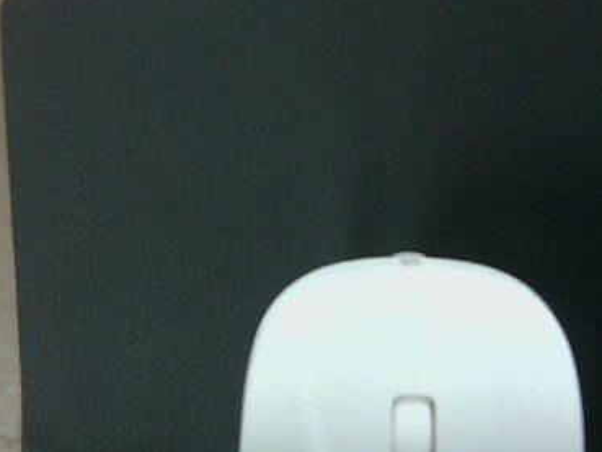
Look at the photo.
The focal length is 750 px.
The surface at <225, 258> and the surface at <496, 389> sit about 3.1 inches from each other.
From the look of it, the surface at <225, 258> is 7.2 inches from the camera.
The camera is separated from the surface at <56, 315> by 7.4 inches.
distance from the surface at <41, 173> to the surface at <56, 315> is roughly 1.4 inches
Straight-line distance, the surface at <331, 367> to the surface at <362, 356>: 0.2 inches.
